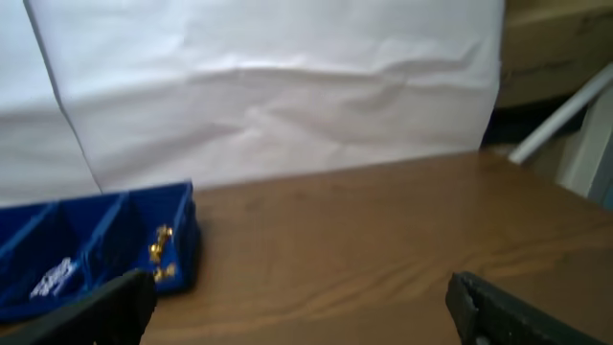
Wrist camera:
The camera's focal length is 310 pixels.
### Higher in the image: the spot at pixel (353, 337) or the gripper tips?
In the image, the gripper tips appear higher than the spot at pixel (353, 337).

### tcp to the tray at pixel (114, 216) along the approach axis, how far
Approx. 26.0cm.

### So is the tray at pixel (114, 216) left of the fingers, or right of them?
Should be left.

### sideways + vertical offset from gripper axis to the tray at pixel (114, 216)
Move the gripper 25.7cm to the left and 16.9cm down.

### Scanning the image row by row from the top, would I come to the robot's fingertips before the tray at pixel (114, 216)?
No.

